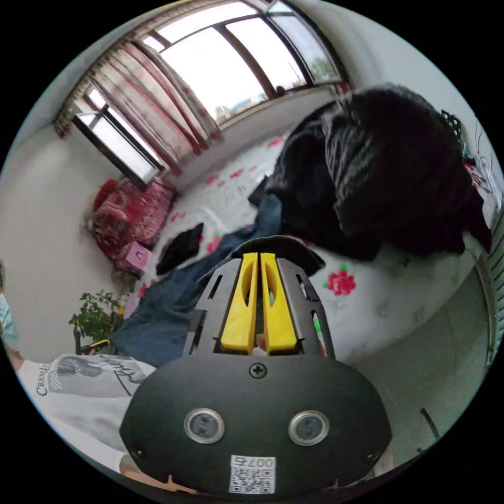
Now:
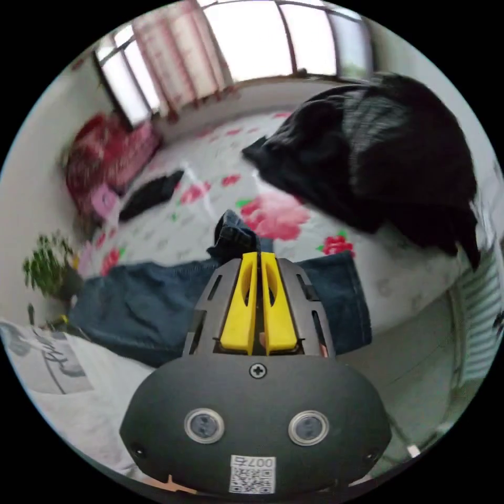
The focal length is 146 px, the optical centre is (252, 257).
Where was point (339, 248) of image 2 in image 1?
[342, 281]
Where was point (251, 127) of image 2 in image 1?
[250, 165]
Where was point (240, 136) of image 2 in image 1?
[243, 178]
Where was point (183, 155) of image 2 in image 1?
[198, 203]
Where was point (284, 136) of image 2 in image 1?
[279, 179]
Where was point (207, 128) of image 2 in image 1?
[213, 172]
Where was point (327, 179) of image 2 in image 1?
[323, 220]
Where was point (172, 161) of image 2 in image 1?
[190, 212]
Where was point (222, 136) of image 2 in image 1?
[227, 179]
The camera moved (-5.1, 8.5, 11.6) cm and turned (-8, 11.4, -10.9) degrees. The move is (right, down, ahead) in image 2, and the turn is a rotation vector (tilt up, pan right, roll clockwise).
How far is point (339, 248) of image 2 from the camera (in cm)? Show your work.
Same point in image 1: (342, 281)
Lens distortion: too large to triangulate
Depth by eye ≈ 35.4 cm
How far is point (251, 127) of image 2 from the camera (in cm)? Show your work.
Same point in image 1: (250, 165)
Lens distortion: too large to triangulate
Depth by eye ≈ 102.2 cm
